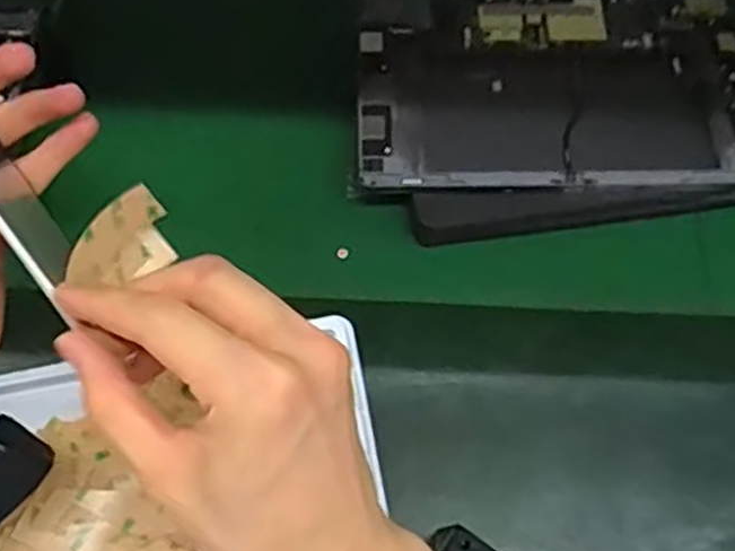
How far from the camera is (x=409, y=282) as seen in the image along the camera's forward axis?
1.546 ft

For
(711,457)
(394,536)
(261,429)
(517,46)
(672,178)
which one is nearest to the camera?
(261,429)

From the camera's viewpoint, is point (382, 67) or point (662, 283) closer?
point (662, 283)

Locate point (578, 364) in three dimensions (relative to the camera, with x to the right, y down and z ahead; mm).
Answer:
(117, 49, 434)

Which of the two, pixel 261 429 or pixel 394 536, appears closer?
pixel 261 429

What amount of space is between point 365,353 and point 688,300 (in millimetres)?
187

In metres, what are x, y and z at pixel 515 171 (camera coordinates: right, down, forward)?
(0.090, -0.064, 0.476)

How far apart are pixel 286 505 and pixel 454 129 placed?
12.13 inches

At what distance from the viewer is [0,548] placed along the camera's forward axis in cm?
37.6

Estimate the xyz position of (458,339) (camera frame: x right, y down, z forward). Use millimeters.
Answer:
(52, 37, 448)

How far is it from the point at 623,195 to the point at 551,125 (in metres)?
0.065

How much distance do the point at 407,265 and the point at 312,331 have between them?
0.219 m

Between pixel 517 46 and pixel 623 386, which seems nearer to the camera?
pixel 623 386

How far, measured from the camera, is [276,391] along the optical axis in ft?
0.773

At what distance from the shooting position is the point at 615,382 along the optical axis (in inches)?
17.02

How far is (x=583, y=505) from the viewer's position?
0.412 meters

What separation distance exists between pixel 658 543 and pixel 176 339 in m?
0.289

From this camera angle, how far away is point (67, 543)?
375 mm

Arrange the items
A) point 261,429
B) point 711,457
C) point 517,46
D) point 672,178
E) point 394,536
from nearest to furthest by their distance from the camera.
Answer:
point 261,429
point 394,536
point 711,457
point 672,178
point 517,46

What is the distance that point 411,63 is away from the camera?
510mm

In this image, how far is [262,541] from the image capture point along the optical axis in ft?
0.801

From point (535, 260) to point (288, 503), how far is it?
267 millimetres

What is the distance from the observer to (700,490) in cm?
41.7
